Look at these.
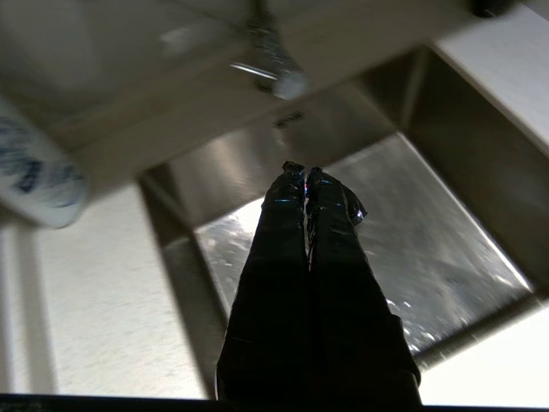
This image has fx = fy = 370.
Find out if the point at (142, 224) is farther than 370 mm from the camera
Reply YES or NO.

YES

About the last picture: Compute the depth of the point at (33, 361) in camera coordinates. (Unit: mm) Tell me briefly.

About 406 mm.

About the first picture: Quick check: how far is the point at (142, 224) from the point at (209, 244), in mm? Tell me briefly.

214 mm

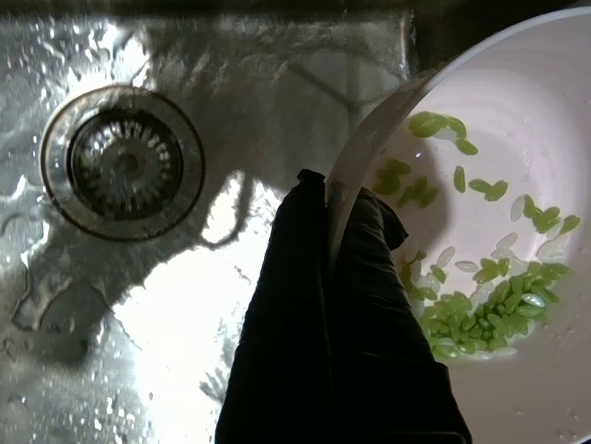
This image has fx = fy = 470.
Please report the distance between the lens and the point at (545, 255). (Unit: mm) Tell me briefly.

172 mm from the camera.

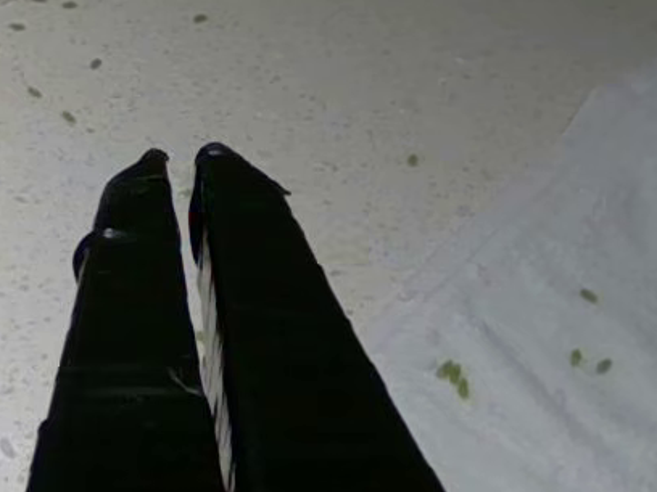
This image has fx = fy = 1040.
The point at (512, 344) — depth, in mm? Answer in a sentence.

I'd say 421 mm.

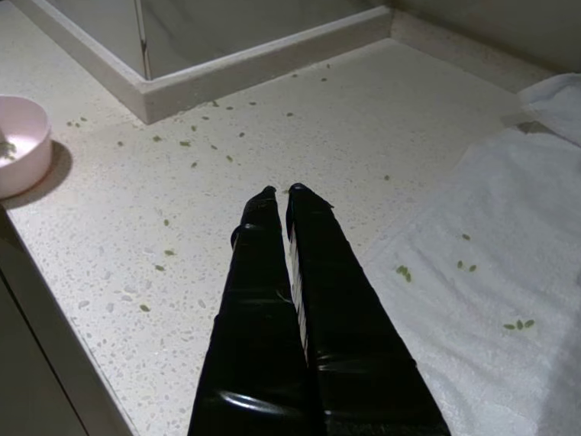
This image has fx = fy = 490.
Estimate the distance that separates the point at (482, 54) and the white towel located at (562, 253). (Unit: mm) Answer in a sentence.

It comes to 340 mm.

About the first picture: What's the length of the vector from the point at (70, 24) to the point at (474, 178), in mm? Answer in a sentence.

The distance is about 632 mm.

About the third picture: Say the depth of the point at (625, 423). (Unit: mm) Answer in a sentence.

The point at (625, 423) sits about 402 mm away.

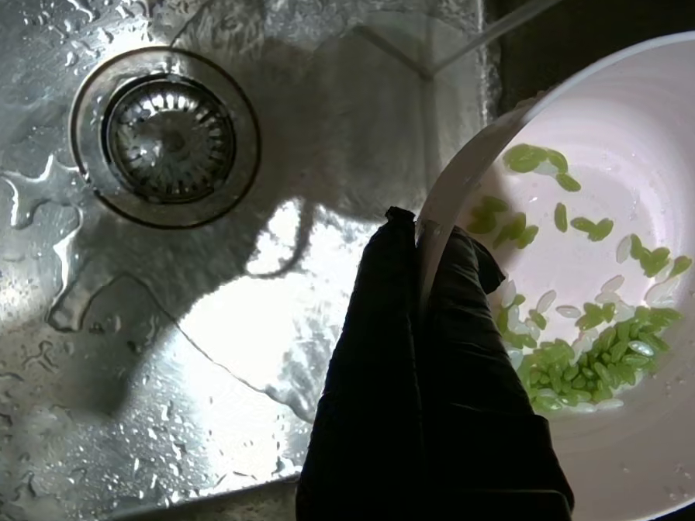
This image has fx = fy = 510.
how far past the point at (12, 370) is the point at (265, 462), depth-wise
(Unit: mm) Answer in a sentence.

The gap is 62 mm.

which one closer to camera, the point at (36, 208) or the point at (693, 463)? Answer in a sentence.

The point at (693, 463) is nearer the lens.

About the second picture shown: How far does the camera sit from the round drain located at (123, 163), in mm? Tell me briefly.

Maybe 348 mm.

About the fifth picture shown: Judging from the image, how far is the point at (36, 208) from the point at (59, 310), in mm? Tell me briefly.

About 69 mm apart.

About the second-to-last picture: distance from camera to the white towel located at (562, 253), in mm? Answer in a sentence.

The white towel located at (562, 253) sits about 434 mm away.

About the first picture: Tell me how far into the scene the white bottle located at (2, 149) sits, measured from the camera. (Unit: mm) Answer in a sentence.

The depth is 395 mm.

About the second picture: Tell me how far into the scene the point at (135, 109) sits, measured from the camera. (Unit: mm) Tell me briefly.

Somewhere near 341 mm.

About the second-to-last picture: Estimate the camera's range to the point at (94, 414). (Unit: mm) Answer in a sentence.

The camera is 847 mm from the point at (94, 414).

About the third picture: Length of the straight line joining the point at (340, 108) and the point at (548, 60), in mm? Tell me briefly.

About 122 mm.

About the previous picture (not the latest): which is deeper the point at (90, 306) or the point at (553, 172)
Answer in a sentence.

The point at (553, 172) is more distant.

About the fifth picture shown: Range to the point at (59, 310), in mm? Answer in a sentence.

Its depth is about 343 mm.

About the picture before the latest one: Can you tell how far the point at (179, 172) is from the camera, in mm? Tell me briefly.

Close to 492 mm.

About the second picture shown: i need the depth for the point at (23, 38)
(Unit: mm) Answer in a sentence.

It's about 310 mm away.

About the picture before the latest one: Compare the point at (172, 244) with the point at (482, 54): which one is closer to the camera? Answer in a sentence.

The nearer one is the point at (172, 244).

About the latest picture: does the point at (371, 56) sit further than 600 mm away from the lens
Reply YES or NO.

NO

